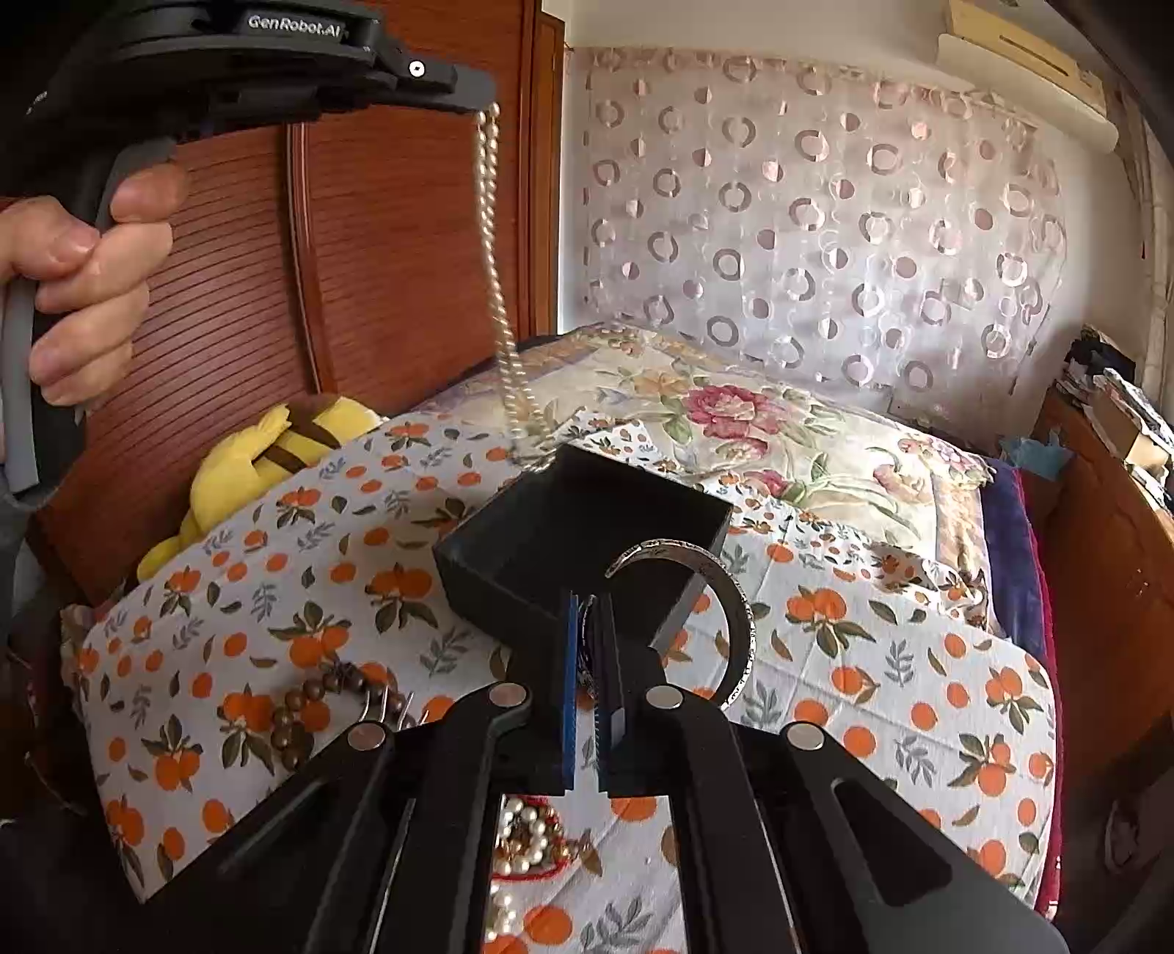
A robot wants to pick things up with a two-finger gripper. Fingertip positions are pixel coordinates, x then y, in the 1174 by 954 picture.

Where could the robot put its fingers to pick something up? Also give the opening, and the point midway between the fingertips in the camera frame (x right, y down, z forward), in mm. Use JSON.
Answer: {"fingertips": [[306, 675], [328, 714]], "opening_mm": 33, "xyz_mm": [-154, 115, 210]}

